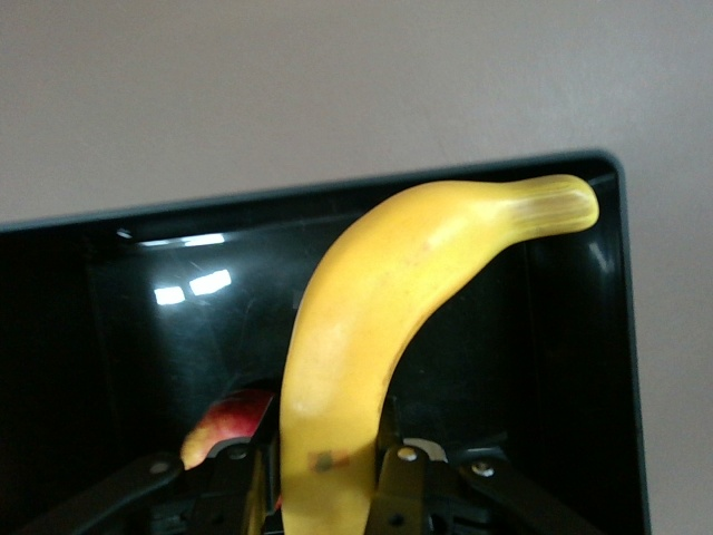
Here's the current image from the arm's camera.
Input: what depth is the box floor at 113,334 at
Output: Around 30 cm.
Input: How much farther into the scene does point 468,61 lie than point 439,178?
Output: Around 11 cm.
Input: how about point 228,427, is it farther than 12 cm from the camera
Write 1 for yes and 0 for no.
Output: 1
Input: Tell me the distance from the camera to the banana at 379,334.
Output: Around 13 cm.
